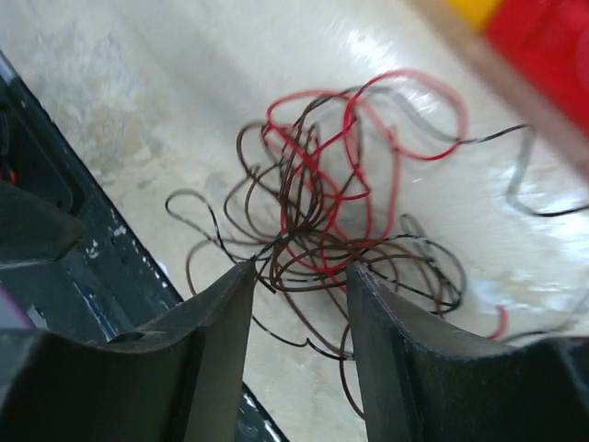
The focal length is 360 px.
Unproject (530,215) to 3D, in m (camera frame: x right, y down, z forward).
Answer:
(0.104, -0.005, 0.163)

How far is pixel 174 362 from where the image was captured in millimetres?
57

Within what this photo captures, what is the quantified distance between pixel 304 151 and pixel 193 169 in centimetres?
7.6

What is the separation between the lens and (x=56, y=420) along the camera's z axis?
0.035 m

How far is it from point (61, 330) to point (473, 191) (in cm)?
29.9

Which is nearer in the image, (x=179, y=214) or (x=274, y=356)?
(x=274, y=356)

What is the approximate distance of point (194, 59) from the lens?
228 mm

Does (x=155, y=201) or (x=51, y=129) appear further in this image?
(x=51, y=129)

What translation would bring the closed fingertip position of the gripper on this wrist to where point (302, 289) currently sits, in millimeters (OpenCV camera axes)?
(2, 18, 56)

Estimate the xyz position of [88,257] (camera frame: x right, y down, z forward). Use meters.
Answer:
(-0.156, 0.023, 0.263)

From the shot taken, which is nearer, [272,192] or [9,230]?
[9,230]

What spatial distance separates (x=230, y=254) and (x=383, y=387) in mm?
157

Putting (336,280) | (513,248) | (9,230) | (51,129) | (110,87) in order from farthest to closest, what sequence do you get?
(51,129)
(110,87)
(336,280)
(513,248)
(9,230)

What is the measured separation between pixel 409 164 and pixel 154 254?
0.175m

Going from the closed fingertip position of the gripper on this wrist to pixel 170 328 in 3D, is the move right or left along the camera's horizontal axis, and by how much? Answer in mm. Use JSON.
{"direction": "left", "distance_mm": 27}

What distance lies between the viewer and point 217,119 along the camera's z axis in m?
0.223

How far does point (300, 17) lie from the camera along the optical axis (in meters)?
0.201

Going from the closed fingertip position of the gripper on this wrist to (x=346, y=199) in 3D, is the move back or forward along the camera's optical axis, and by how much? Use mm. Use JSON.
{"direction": "forward", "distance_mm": 45}

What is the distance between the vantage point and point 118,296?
0.254 meters

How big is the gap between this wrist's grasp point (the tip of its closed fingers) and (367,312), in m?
0.056

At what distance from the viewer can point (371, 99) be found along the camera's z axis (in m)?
0.188

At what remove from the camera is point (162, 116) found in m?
0.239

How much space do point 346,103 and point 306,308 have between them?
114 mm

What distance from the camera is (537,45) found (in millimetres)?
128

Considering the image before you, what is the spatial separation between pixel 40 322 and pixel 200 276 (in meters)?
0.155

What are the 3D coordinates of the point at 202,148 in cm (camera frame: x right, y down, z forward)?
(-6.2, -4.9, 22.8)

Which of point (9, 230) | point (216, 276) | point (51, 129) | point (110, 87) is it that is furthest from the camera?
point (51, 129)
